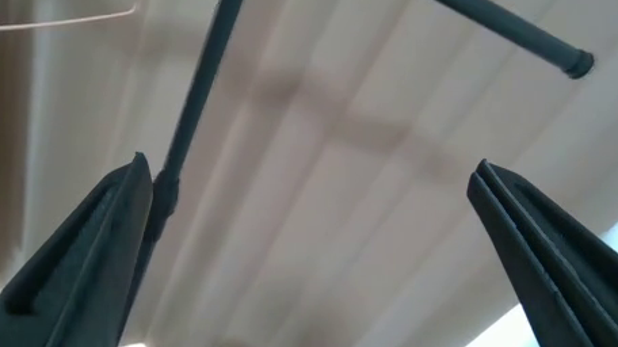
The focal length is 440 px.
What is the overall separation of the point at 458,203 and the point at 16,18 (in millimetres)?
768

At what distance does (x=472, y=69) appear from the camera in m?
0.700

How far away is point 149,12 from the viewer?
2.108 ft

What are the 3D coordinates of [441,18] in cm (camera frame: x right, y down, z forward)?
(19.1, -22.4, 66.1)

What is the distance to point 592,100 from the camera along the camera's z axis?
2.221 ft

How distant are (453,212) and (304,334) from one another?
1.494 feet

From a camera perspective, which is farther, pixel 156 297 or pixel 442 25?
pixel 156 297

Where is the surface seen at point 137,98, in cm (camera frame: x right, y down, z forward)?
(-28.5, -12.5, 72.4)

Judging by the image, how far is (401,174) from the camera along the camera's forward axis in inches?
31.14

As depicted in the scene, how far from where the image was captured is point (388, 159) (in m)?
0.784

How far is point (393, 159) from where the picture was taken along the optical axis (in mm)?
781

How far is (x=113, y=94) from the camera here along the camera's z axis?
28.30 inches

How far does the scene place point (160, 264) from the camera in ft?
3.220

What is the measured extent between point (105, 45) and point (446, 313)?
800 millimetres

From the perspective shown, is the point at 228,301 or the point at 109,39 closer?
the point at 109,39

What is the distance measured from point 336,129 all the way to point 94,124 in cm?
42.4

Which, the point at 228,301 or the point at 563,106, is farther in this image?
the point at 228,301

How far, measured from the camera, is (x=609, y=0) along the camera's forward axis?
61.7cm

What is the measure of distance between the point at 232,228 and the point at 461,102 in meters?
0.502

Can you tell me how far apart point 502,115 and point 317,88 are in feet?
0.968

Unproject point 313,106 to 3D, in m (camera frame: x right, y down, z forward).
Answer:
(0.007, -0.112, 0.757)
